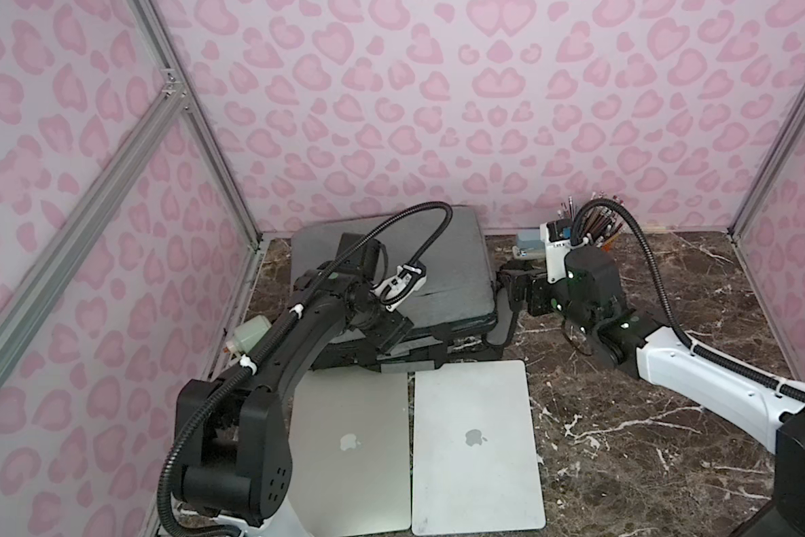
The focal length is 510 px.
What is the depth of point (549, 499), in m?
0.842
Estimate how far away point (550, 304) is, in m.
0.760
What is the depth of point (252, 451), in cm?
46.0
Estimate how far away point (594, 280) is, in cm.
63.6
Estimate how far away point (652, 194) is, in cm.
118.9
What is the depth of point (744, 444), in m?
0.896
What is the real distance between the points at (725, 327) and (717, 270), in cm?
16.1
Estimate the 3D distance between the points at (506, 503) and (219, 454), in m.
0.493
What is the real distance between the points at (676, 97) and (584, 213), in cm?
50.7
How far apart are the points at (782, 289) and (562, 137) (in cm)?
59.0
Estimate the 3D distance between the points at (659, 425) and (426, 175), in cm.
70.3
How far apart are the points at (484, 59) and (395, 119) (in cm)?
21.8
